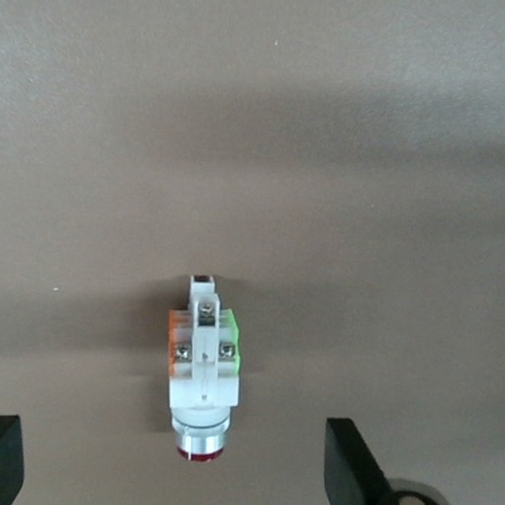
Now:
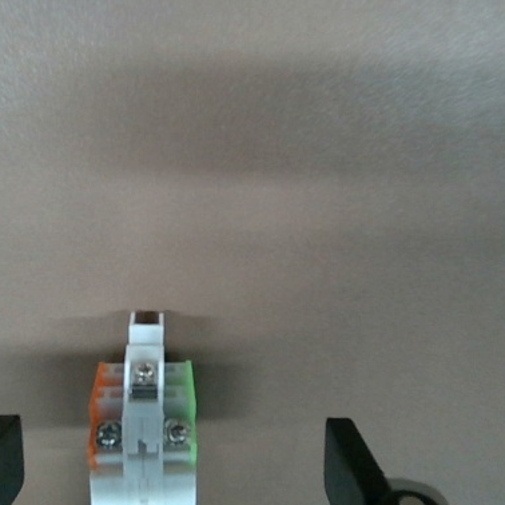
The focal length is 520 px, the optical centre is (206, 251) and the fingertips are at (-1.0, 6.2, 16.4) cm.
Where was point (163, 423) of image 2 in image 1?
[218, 342]
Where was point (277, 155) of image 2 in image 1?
[295, 158]
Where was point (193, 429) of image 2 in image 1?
[236, 348]
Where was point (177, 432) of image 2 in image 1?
[226, 349]
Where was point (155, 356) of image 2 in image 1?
[212, 299]
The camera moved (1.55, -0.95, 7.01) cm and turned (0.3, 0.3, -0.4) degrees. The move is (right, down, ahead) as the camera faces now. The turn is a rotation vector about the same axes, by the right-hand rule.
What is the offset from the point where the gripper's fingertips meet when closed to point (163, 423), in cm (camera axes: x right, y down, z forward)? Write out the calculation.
Match in image 1: (218, 342)
Lens distortion: small
Without the rotation = (218, 342) rotated by (-0.3, -0.3, 0.4) degrees = (215, 345)
Parallax in y = 345 - 423 = -78 px
Pixels from centre = 345 - 251 = 94 px
Depth = (focal length × move down - pixels from centre × move ahead) / parallax = (520 × (-0.95) - 94 × 7.01) / (-78) = (-494 - 658.94) / (-78) = -1152.94 / (-78) = 14.8 cm
Right of the camera = (x - centre x) × depth / focal length = (163 - 206) × 14.8 / 520 = -1.2 cm
Down from the camera = (y - centre y) × depth / focal length = (423 - 251) × 14.8 / 520 = 4.9 cm
Offset = (right, down, depth) - fingertips = (-1.2, 4.9, 14.8) - (-1.0, 6.2, 16.4) = (-0.2, -1.3, -1.6) cm
Would closing now pinch that exact spot? maybe
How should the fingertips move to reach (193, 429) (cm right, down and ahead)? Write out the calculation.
Match in image 1: (236, 348)
Lens distortion: small
Without the rotation = (236, 348) rotated by (-0.3, -0.3, 0.4) degrees = (233, 351)
Parallax in y = 351 - 429 = -78 px
Pixels from centre = 351 - 251 = 100 px
Depth = (focal length × move down - pixels from centre × move ahead) / parallax = (520 × (-0.95) - 100 × 7.01) / (-78) = (-494 - 701) / (-78) = -1195 / (-78) = 15.3 cm
Right of the camera = (x - centre x) × depth / focal length = (193 - 206) × 15.3 / 520 = -0.4 cm
Down from the camera = (y - centre y) × depth / focal length = (429 - 251) × 15.3 / 520 = 5.2 cm
Offset = (right, down, depth) - fingertips = (-0.4, 5.2, 15.3) - (-1.0, 6.2, 16.4) = (0.6, -1.0, -1.1) cm
Would closing now pinch that exact spot? yes
